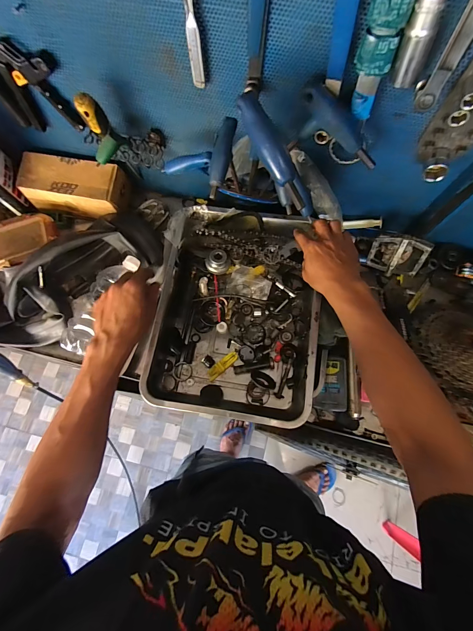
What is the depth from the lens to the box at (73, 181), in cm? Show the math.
Edges: (16, 179), (130, 196)
Actual size across the view ≈ 25.5 cm
Size in pixels = √((130 - 16)² + (196 - 179)²) = 115 px
Focal length ≈ 300 px
Distance = focal length · actual size / size in pixels = 300 · 25.5 / 115 = 66.5 cm
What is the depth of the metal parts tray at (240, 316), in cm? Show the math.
Edges: (252, 213), (219, 413)
Actual size across the view ≈ 38.5 cm
Size in pixels = √((252 - 219)² + (413 - 213)²) = 203 px
Distance = focal length · actual size / size in pixels = 300 · 38.5 / 203 = 56.9 cm
